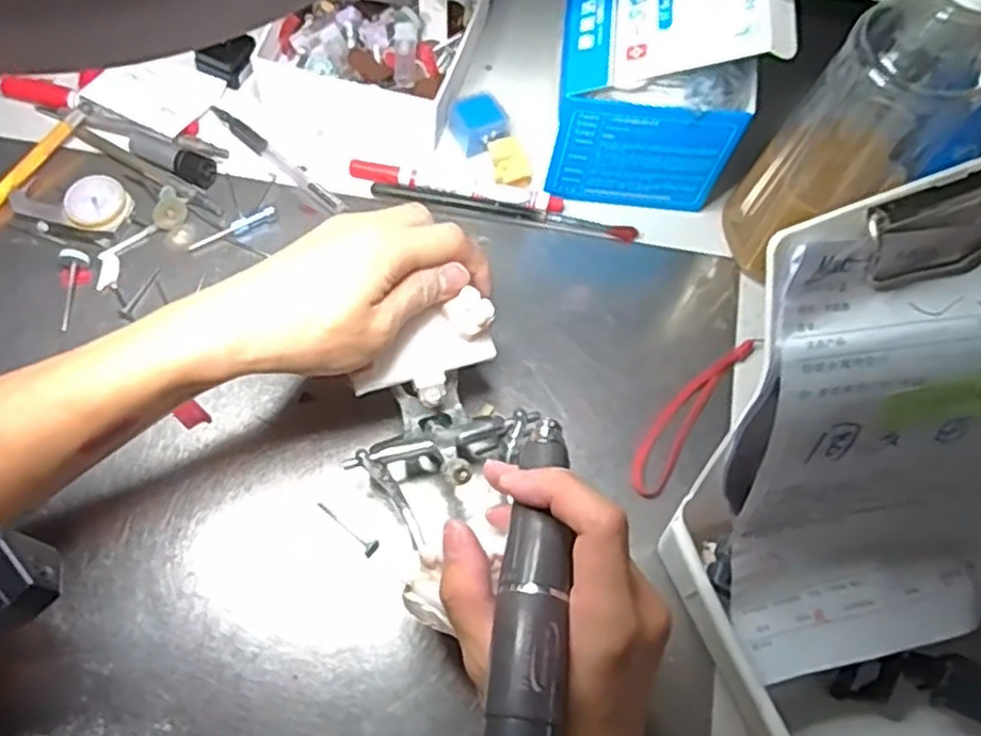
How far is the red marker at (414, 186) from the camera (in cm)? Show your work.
Opposite edges: (348, 170), (561, 210)
Actual span parallel to the image plane ~ 13.8 cm
Apparent span = sqrt((561 - 348)**2 + (210 - 170)**2) = 217 px
Focal length ~ 730 px
Depth = focal length * actual span / apparent span = 730 * 13.8 / 217 = 46.4 cm
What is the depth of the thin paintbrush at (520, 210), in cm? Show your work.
Opposite edges: (370, 189), (638, 234)
Actual span parallel to the image plane ~ 17.0 cm
Apparent span = sqrt((638 - 370)**2 + (234 - 189)**2) = 272 px
Depth = focal length * actual span / apparent span = 730 * 17.0 / 272 = 45.6 cm
